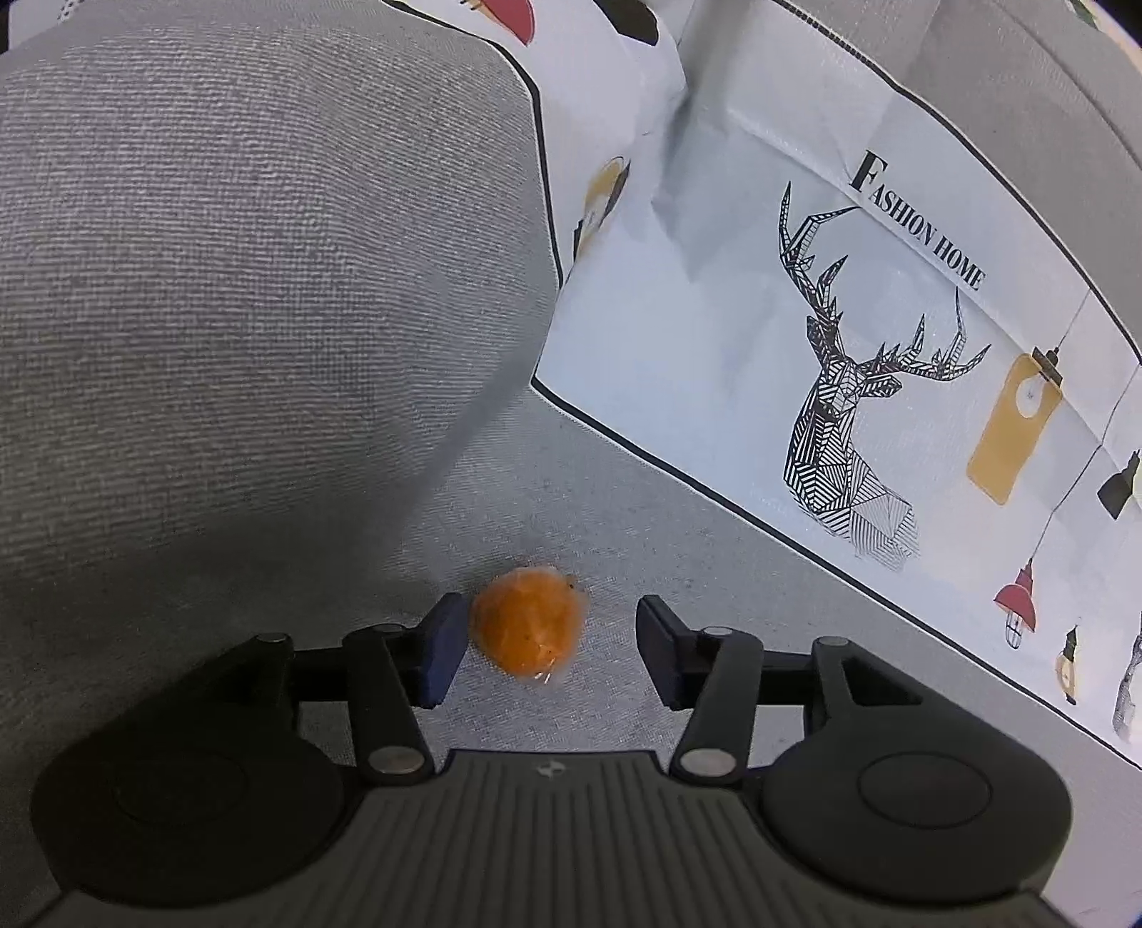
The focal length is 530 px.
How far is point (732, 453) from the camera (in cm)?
27.8
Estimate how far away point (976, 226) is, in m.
0.242
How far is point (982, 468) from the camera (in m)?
0.300
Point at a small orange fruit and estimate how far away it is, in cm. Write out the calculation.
Position in the image: (529, 617)
Endpoints: (491, 659), (572, 578)
Size in pixels = √((572 − 491)² + (659 − 578)²) = 115 px
True size ≈ 4.0 cm
Depth = focal length × true size / size in pixels = 530 × 4.0 / 115 = 18.4 cm
